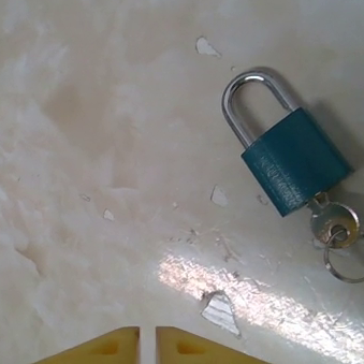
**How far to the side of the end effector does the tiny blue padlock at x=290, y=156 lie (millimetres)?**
I'd say 43 mm to the right.

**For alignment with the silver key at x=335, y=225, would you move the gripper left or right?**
Pretty sure it's right.

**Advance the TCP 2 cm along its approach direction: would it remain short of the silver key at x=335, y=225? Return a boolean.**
true

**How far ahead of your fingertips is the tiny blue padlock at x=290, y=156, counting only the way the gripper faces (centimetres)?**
4.9 cm from the fingertips.

